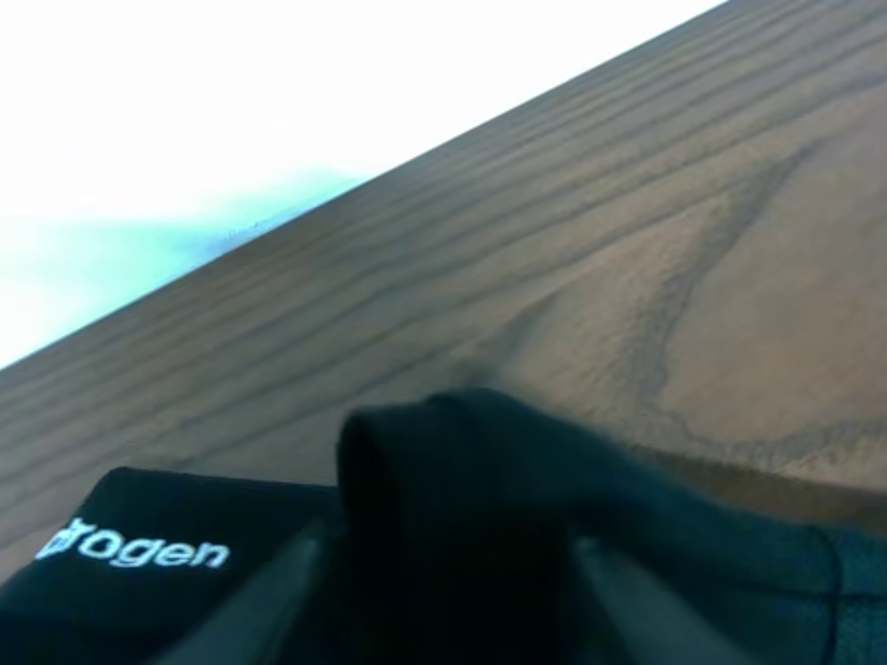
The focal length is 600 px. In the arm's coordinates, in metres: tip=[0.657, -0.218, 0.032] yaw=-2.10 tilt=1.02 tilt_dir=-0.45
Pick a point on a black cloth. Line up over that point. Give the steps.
Black cloth: pixel (512, 551)
Where the gripper would land: (447, 545)
Offset right in the image ≈ 0.010 m
Offset up in the image ≈ -0.001 m
Image right, in the arm's axes = (cos(yaw), sin(yaw)) = (cos(-2.10), sin(-2.10)) = (-0.505, -0.863)
Image up, in the arm's axes = (-sin(yaw), cos(yaw)) = (0.863, -0.505)
Move = offset right * image right + offset up * image up = 0.010 * (-0.505, -0.863) + (-0.001) * (0.863, -0.505) = (-0.006, -0.008) m
Target = tip + move = (0.657, -0.218) + (-0.006, -0.008) = (0.651, -0.226) m
Length of the move = sqrt((-0.006)^2 + (-0.008)^2) = 0.010 m
Already lined up (within 0.02 m)? 0.010 < 0.02, so yes
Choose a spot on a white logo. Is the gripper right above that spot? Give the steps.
White logo: pixel (135, 553)
Where the gripper would land: (447, 545)
Offset right in the image ≈ -0.059 m
Offset up in the image ≈ 0.002 m
Image right, in the arm's axes = (cos(yaw), sin(yaw)) = (cos(-2.10), sin(-2.10)) = (-0.505, -0.863)
Image up, in the arm's axes = (-sin(yaw), cos(yaw)) = (0.863, -0.505)
Move = offset right * image right + offset up * image up = -0.059 * (-0.505, -0.863) + 0.002 * (0.863, -0.505) = (0.032, 0.050) m
Target = tip + move = (0.657, -0.218) + (0.032, 0.050) = (0.689, -0.168) m
Length of the move = sqrt(0.032^2 + 0.050^2) = 0.059 m
Lined up (within 0.02 m)? 0.059 >= 0.02, so no
